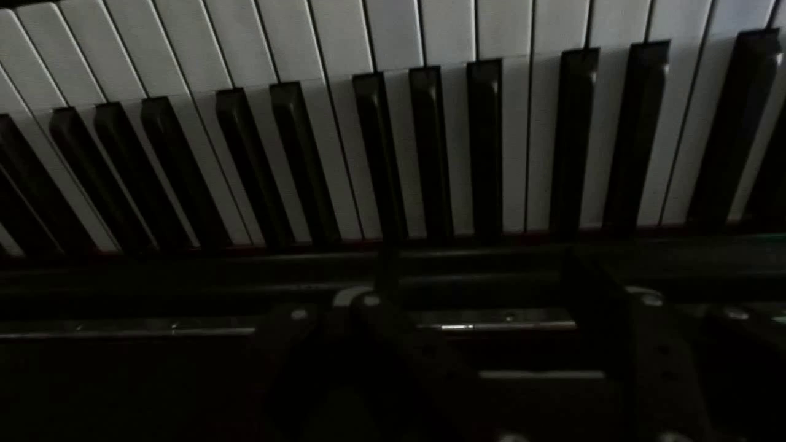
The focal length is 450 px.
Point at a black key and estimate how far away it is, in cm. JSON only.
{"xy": [236, 118], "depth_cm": 22.0}
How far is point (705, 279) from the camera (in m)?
0.21
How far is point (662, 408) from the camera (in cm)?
7.6
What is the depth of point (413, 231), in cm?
25.9
